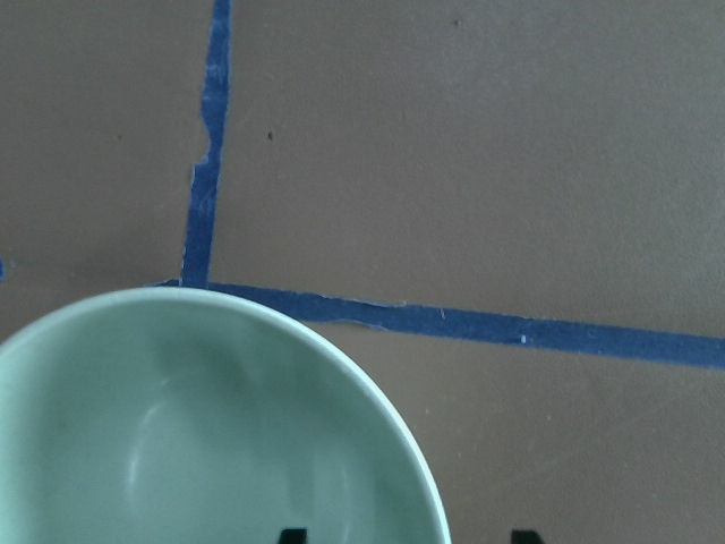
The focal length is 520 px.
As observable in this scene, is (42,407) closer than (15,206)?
Yes

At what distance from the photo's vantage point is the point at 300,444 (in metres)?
0.17

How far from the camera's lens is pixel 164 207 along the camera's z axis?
7.25 inches

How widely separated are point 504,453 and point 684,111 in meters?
0.13

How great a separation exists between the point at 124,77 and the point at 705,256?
20.7cm

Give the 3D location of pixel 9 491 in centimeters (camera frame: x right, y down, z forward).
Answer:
(-11.4, 7.1, 16.7)

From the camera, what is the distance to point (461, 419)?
0.566ft

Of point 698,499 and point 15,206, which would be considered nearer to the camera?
point 698,499

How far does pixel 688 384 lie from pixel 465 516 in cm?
8.3

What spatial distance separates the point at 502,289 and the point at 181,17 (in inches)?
5.79

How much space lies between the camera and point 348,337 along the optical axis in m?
0.18

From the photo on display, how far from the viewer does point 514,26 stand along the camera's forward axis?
17.6 centimetres

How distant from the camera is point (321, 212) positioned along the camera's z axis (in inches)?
7.05

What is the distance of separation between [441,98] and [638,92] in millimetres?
64

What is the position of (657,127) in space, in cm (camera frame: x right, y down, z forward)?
(9.6, -4.7, 17.0)

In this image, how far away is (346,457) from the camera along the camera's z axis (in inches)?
6.80

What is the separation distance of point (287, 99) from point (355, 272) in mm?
65

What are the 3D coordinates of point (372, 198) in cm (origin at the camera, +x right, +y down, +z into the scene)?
(0.3, -2.4, 17.8)

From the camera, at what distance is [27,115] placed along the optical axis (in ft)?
0.62

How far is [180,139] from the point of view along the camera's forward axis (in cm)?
18.4
